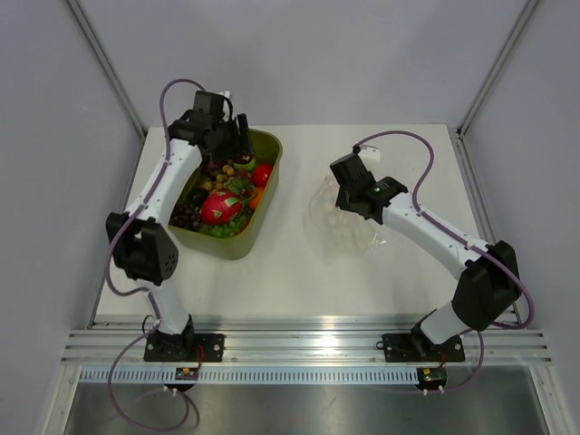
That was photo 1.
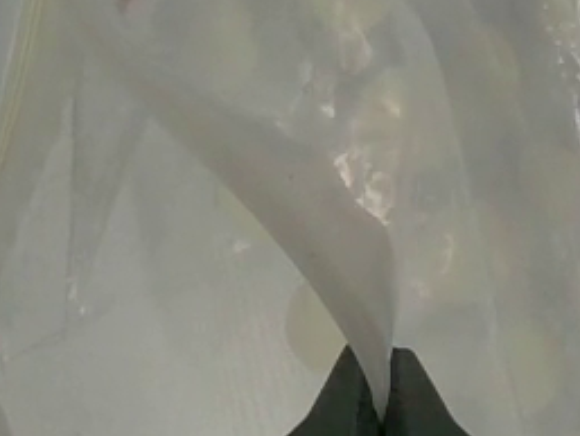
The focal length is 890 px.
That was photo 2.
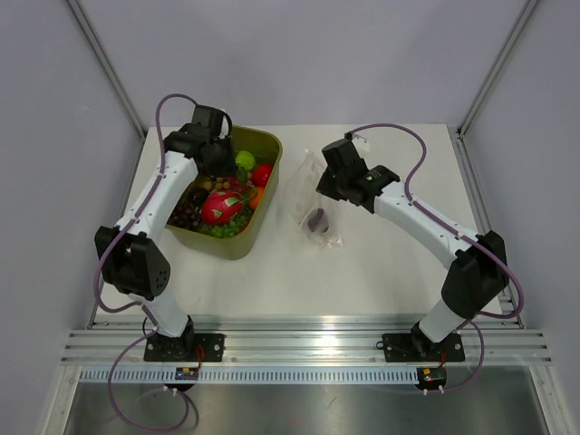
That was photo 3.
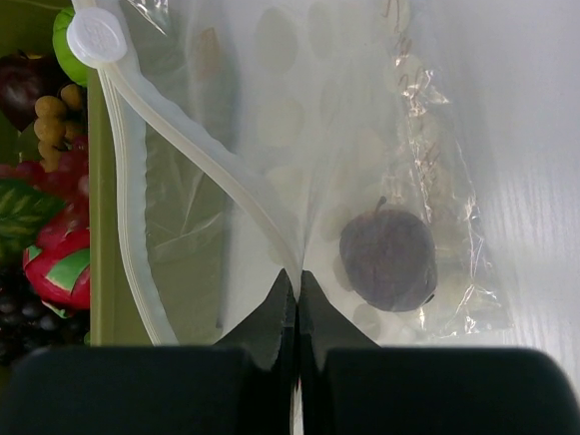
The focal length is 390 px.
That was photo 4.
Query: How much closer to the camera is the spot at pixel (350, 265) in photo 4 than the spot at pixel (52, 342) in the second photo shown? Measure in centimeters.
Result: 6.7 centimetres.
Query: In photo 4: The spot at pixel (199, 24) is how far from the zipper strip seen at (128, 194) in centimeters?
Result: ~18.7 centimetres.
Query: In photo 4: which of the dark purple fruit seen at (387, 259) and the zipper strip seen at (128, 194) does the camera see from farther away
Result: The dark purple fruit.
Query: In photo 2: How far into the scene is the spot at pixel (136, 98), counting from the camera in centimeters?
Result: ~31.9 centimetres.
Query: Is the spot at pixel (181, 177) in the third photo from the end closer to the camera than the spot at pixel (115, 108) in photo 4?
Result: Nope.
